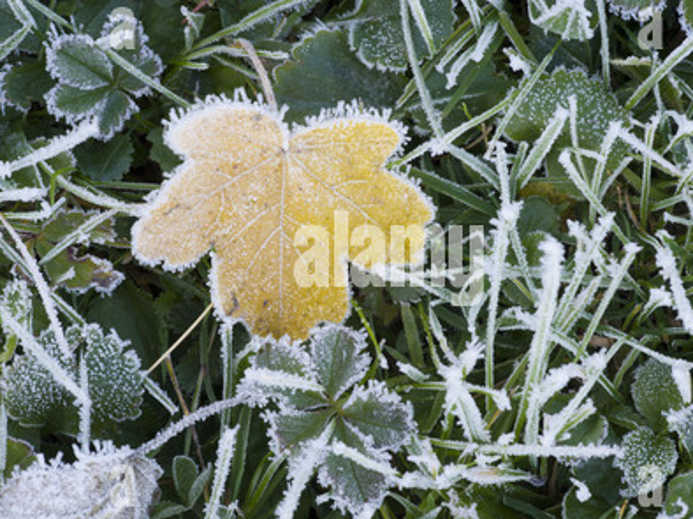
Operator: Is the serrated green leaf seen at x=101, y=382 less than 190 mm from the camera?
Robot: No
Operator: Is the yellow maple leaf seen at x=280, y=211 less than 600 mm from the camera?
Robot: Yes
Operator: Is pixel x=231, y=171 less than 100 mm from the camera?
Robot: No
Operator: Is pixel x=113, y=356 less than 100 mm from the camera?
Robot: No
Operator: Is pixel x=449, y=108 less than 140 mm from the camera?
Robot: No
